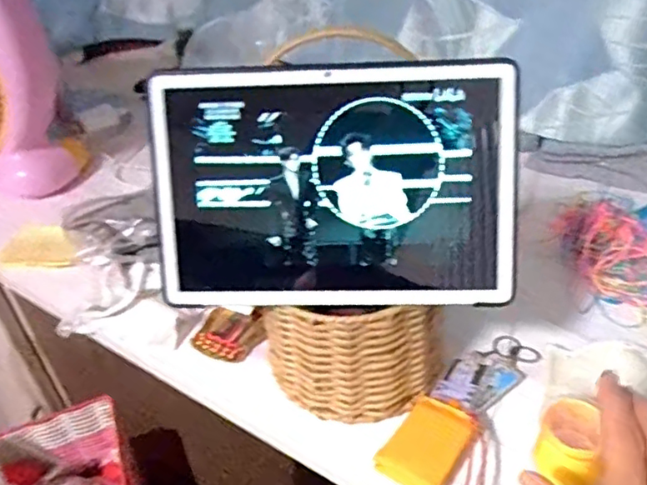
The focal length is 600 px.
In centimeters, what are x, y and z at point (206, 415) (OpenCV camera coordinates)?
(-18.9, 28.0, 98.6)

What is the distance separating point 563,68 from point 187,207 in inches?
20.45

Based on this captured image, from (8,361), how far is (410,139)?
83.2 cm

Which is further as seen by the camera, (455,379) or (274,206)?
(455,379)

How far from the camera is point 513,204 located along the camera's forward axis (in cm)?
38.1

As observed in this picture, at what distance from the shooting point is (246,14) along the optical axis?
1.031m

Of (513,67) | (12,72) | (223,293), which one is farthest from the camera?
(12,72)

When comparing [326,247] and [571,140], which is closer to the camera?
[326,247]

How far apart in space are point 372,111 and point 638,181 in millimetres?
464

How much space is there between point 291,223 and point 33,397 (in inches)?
29.51

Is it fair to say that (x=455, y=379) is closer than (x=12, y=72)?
Yes

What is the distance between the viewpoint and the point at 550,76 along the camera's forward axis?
2.376 feet

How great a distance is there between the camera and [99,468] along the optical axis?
2.545 ft

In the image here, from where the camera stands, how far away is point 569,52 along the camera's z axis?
2.297ft

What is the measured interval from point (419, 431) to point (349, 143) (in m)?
0.210

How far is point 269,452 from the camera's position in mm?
1062

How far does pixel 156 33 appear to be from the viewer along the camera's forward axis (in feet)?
3.983

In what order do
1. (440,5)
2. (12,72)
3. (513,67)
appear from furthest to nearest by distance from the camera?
1. (440,5)
2. (12,72)
3. (513,67)

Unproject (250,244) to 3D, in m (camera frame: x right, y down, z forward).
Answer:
(-0.049, 0.001, 0.408)

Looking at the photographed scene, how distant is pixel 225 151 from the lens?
40.0 cm

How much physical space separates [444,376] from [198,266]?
220mm

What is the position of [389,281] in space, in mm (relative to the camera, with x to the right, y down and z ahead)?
(45, 26, 401)

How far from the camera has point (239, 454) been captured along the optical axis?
3.371ft
